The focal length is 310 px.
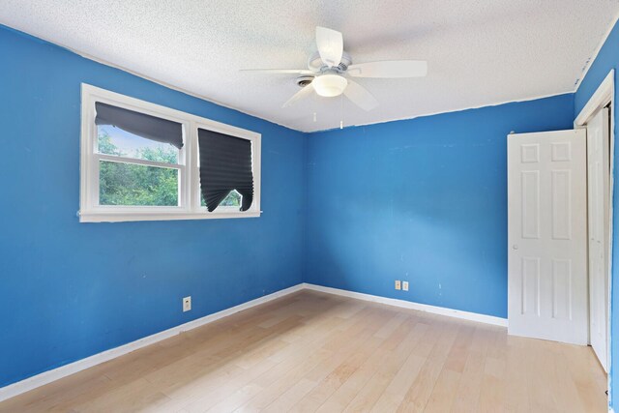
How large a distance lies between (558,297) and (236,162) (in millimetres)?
3503

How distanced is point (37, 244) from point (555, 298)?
4.24m

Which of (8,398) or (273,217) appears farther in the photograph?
(273,217)

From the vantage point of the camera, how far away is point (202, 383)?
2.19 metres

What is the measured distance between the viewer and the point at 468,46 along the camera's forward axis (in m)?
2.11

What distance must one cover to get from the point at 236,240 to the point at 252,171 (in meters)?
0.87

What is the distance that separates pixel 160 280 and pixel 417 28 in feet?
9.36

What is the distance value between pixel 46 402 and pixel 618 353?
3415mm

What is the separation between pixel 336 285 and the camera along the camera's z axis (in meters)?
4.43

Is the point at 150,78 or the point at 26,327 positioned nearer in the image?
the point at 26,327

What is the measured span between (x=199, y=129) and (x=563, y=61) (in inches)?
125

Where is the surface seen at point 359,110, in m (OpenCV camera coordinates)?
(0.58, -1.11, 3.57)

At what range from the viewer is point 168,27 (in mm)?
1927

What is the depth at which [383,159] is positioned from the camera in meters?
4.03

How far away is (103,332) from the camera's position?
7.97ft

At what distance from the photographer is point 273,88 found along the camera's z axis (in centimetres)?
292

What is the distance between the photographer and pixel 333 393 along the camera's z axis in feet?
6.86

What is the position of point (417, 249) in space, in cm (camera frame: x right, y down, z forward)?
(132, 52, 377)

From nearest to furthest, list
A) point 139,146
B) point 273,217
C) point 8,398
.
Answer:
1. point 8,398
2. point 139,146
3. point 273,217

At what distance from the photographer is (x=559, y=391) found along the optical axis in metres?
2.11

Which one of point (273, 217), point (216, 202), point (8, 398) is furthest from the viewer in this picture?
point (273, 217)

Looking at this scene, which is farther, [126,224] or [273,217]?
[273,217]

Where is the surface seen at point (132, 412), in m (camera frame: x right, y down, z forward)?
(-1.07, 1.25, 1.87)
